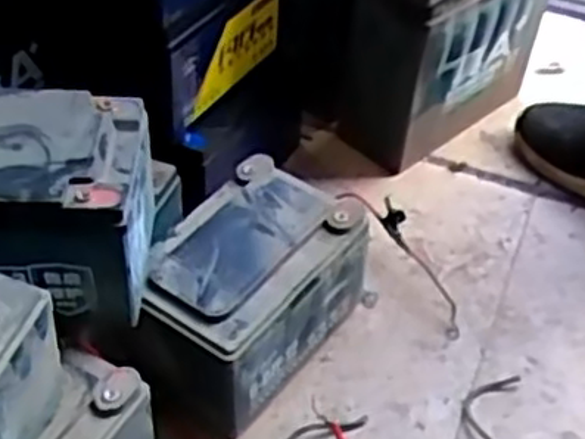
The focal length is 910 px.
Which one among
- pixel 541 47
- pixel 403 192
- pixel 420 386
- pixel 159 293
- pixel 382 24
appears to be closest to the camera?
pixel 159 293

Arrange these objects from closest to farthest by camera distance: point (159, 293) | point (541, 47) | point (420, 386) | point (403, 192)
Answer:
point (159, 293) → point (420, 386) → point (403, 192) → point (541, 47)

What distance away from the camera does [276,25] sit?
695 millimetres

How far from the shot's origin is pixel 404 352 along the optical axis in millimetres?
642

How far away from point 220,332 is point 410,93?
290 mm

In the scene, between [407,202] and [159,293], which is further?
[407,202]

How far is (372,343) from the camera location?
0.644 metres

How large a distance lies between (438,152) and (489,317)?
195 mm

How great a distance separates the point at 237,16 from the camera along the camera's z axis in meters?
0.642

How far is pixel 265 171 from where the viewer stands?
625 mm

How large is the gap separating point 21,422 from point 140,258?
0.402 ft

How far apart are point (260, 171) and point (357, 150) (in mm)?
192

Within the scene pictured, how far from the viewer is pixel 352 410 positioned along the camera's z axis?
60.6 centimetres

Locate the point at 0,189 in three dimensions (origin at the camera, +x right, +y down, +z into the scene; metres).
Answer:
(-0.148, -0.015, 0.457)

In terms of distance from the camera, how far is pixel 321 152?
0.791 m

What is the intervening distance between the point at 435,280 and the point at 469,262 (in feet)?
0.127

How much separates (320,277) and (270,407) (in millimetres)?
95

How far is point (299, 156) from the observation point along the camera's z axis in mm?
788

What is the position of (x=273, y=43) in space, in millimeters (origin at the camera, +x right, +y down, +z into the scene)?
(-15, -136, 699)

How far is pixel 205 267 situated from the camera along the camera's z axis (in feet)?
1.840

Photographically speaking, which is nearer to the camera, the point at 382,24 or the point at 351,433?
the point at 351,433

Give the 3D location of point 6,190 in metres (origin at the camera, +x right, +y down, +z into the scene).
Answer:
(-0.145, -0.015, 0.457)

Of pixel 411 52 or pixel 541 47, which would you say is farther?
pixel 541 47
